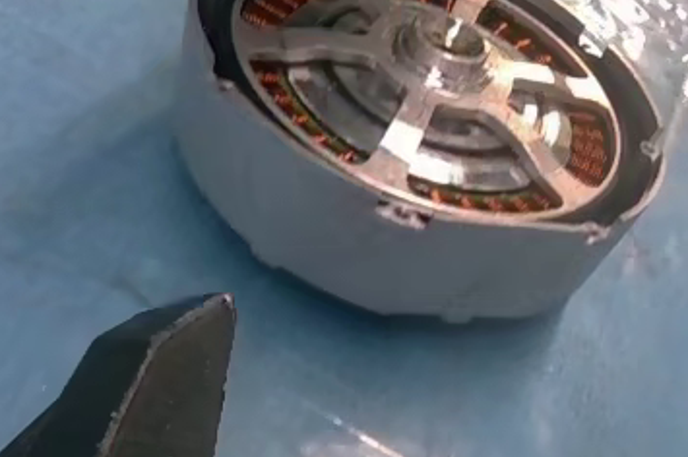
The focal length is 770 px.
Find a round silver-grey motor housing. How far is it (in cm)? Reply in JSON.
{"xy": [413, 132], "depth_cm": 13.0}
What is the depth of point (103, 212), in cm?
13.7
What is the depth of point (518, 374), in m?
0.14
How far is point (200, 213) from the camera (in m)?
0.14
